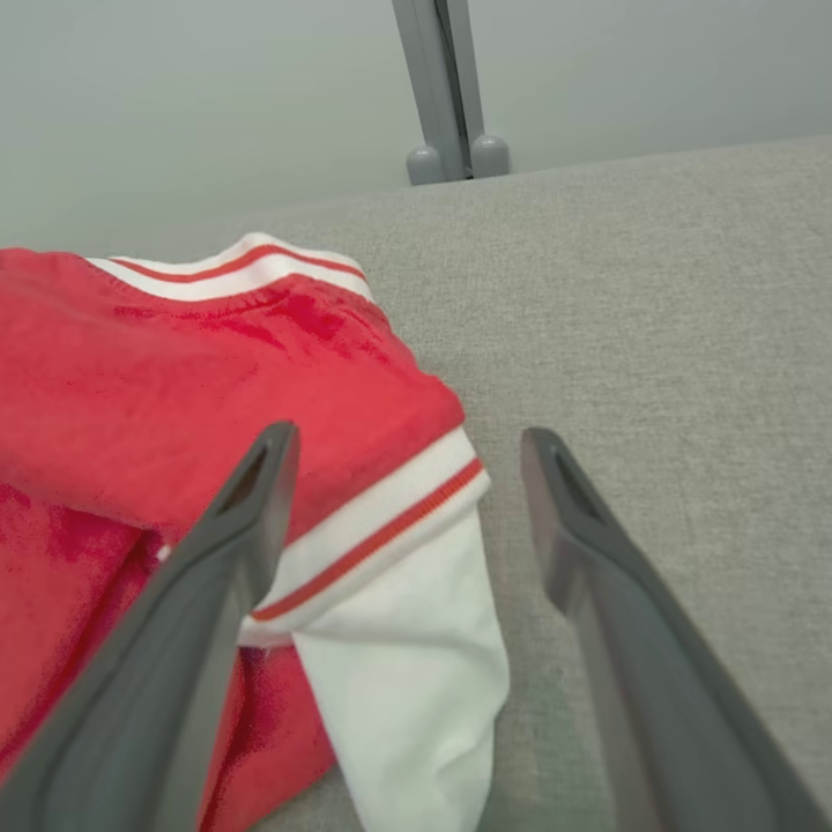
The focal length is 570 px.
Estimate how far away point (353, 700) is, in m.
0.130
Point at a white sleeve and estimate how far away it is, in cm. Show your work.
Pixel: (400, 651)
Opposite edges: (317, 701), (506, 663)
Size in pixels = √((506 − 317)² + (701 − 663)²) = 193 px
Physical size ≈ 4.5 cm
Distance = focal length × physical size / size in pixels = 570 × 4.5 / 193 = 13.3 cm
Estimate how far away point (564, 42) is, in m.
0.505
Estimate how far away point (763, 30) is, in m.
0.471
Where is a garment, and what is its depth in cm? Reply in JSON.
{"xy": [81, 379], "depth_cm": 13.3}
